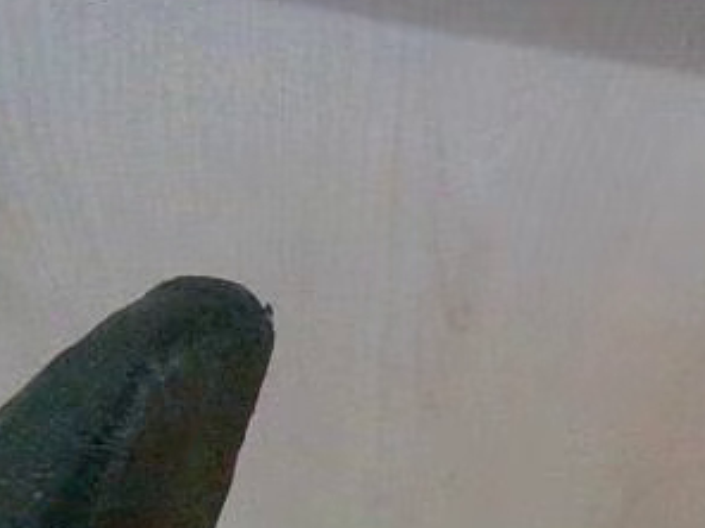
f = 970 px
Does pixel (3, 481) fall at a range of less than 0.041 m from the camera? No
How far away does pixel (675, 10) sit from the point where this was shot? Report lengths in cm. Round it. The depth is 26 cm.
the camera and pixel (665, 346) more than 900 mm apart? No
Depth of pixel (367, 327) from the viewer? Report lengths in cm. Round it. It's 40 cm away.
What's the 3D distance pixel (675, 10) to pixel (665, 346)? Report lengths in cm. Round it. Just about 16 cm.
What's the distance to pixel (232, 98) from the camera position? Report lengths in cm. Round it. 32 cm, roughly.
